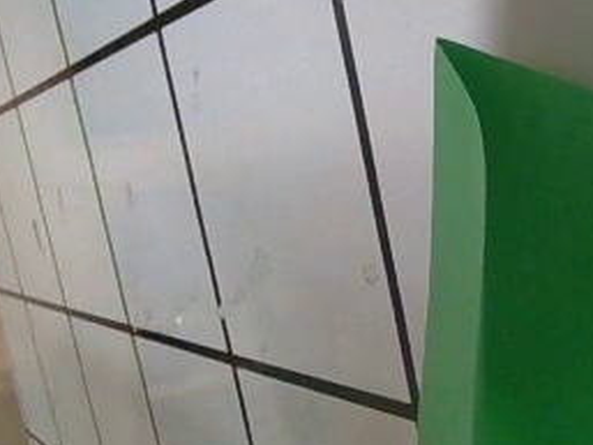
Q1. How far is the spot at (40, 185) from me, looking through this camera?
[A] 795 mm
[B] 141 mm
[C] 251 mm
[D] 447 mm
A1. D

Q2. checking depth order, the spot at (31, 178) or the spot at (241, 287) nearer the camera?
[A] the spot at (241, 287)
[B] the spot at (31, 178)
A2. A

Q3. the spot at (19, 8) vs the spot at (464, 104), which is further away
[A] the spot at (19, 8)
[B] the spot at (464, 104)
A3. A

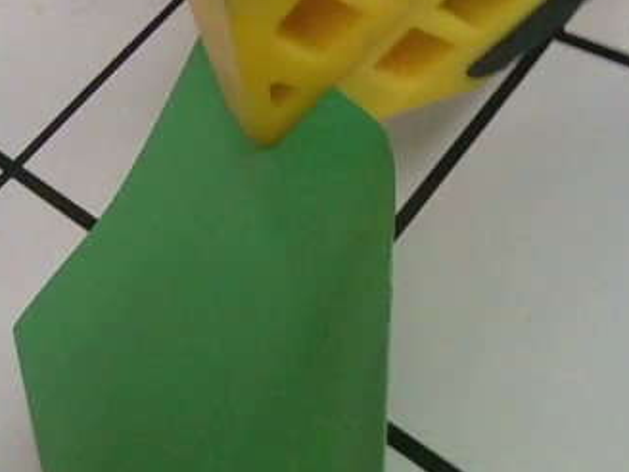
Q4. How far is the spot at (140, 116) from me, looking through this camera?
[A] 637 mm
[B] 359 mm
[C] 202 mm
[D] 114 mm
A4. C

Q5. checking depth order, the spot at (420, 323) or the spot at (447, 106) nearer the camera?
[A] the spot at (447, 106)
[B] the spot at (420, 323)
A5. B

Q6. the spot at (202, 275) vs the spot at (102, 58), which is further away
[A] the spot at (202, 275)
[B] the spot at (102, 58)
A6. B

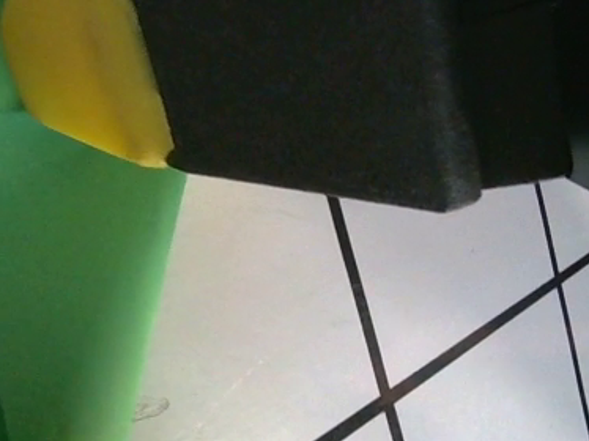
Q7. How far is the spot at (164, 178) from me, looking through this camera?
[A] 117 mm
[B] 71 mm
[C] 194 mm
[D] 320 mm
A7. A

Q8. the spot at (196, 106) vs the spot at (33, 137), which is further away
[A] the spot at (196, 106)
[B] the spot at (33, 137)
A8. B

